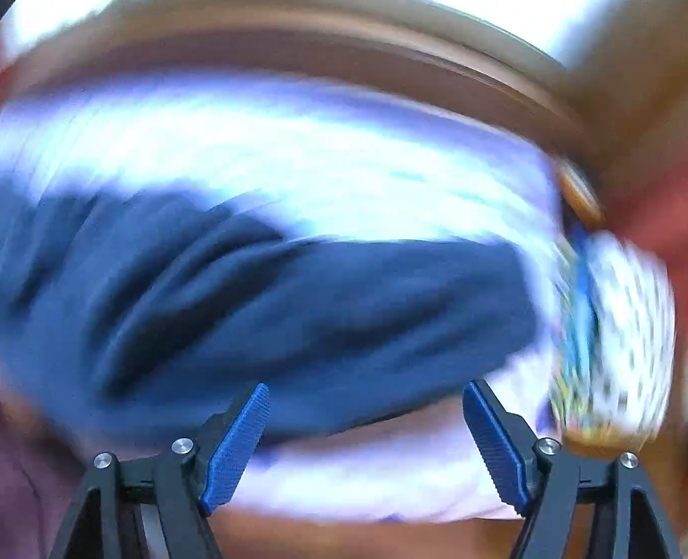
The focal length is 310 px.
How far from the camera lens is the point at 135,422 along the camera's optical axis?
17.2cm

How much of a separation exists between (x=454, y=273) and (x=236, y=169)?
0.233 meters

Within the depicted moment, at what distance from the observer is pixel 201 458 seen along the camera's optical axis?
0.065m

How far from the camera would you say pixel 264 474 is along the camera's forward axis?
7.21 inches

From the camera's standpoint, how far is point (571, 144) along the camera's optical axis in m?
0.332

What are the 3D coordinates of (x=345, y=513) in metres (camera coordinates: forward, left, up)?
(0.182, 0.001, -0.173)

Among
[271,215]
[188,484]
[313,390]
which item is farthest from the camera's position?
[271,215]

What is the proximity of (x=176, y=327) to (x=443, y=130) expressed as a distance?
14.71 inches

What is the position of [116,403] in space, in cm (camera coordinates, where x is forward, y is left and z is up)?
(17.6, 17.7, -8.9)

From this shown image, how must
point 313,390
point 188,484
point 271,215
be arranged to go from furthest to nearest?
point 271,215 → point 313,390 → point 188,484

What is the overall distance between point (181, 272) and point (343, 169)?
191mm

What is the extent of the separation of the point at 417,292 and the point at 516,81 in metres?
0.383

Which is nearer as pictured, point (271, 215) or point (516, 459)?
point (516, 459)

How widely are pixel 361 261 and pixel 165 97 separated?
0.375 meters

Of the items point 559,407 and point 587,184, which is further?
point 587,184

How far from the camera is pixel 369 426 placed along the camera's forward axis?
20.9cm

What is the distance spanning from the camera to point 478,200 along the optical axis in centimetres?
32.6

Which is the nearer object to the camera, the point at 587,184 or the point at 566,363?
the point at 566,363

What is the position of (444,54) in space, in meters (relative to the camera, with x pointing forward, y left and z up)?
(0.316, -0.126, 0.302)

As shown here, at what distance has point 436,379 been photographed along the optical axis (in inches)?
7.48

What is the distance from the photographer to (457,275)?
21.3cm

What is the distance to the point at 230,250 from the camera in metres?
0.223

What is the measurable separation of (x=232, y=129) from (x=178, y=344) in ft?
0.815
